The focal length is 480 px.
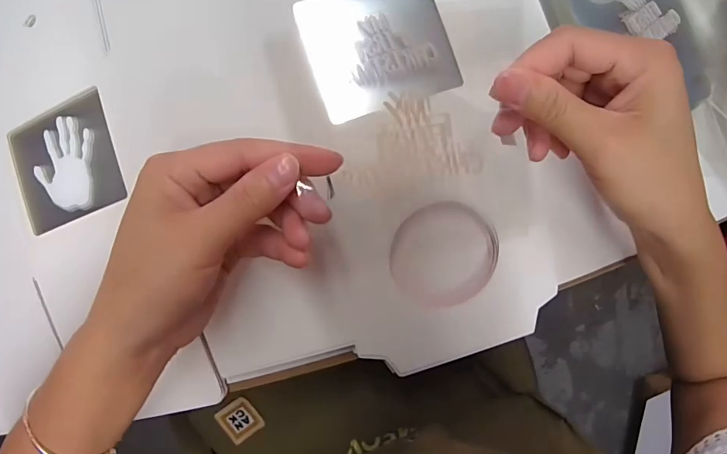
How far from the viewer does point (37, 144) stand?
0.270 metres

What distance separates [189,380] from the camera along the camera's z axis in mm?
301

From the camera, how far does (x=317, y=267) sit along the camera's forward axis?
0.294 m

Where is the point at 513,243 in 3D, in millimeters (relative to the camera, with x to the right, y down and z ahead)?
(98, 10, 302)

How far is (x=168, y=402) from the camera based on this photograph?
0.986 feet

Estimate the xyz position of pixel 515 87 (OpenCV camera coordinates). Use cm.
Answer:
(6.4, -5.8, 18.8)

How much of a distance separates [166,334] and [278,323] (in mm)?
107

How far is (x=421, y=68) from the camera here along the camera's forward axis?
0.932 ft

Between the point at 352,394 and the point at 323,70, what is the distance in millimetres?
264

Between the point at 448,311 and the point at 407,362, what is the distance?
4.4 centimetres

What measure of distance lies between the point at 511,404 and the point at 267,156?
26.6cm

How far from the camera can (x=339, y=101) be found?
0.280 metres

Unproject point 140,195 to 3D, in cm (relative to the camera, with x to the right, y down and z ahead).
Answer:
(-10.0, -1.5, 19.8)

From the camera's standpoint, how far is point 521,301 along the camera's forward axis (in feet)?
1.006

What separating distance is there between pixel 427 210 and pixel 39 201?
26.5cm

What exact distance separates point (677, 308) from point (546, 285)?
0.093m

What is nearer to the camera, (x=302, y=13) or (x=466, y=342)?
(x=302, y=13)

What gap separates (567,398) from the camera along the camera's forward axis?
46.66 inches

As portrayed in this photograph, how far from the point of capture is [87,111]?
26.9 centimetres
